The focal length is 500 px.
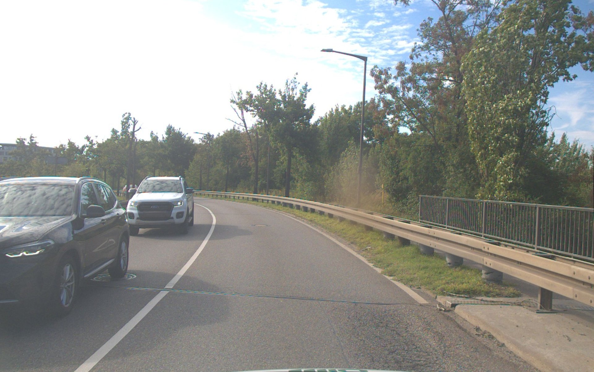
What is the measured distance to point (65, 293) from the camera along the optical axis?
5876 mm

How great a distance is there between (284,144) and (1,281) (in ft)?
96.2

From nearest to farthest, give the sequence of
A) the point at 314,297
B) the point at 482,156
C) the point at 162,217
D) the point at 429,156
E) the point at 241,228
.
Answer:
the point at 314,297 → the point at 482,156 → the point at 162,217 → the point at 241,228 → the point at 429,156

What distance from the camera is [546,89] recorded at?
13.6 m

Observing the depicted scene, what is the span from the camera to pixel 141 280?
8393 mm

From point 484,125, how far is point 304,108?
22808mm

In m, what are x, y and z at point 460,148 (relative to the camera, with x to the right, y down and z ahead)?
(5.68, -1.17, 17.91)

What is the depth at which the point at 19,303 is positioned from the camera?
5297 mm

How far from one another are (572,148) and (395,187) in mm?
35529

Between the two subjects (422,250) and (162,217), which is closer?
(422,250)

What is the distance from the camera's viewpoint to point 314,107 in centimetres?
3330

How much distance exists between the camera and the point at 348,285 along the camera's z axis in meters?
7.76

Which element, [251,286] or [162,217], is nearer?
[251,286]

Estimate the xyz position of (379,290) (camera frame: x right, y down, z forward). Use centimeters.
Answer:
(114, 151, 736)

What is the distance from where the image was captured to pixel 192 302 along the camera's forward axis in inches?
263

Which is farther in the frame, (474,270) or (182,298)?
(474,270)

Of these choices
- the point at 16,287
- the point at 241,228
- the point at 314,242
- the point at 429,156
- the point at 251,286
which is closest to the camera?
the point at 16,287

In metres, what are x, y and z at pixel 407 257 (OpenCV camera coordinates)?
(1.99, 1.34, 9.39)

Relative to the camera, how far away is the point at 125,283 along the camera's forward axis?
324 inches

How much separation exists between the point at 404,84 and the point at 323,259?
877 centimetres

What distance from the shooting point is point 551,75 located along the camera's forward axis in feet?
39.9

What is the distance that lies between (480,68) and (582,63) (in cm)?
226

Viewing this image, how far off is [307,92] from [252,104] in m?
3.78
